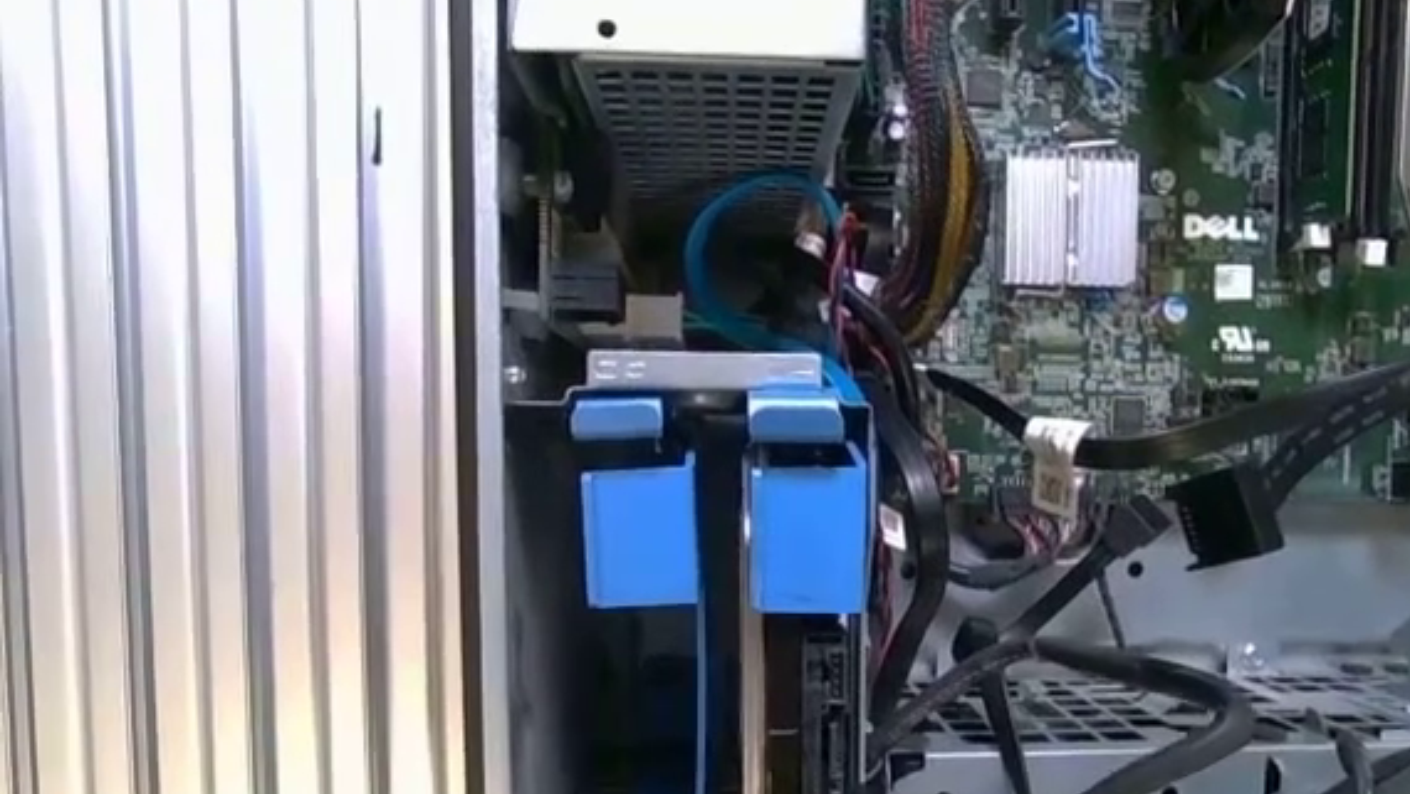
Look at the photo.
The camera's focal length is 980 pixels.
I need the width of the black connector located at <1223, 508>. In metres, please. ~0.014 m
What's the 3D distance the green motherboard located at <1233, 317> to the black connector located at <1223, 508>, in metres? ~0.214 m
